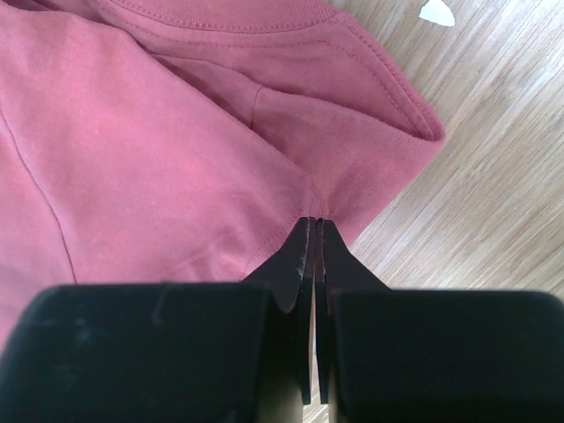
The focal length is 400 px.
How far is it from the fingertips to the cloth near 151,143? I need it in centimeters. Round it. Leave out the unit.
9
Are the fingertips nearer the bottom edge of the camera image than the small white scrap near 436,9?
Yep
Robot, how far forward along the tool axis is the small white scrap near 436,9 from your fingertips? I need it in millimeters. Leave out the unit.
67
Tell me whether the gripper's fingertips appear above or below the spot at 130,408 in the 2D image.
Above
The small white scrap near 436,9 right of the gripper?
Yep
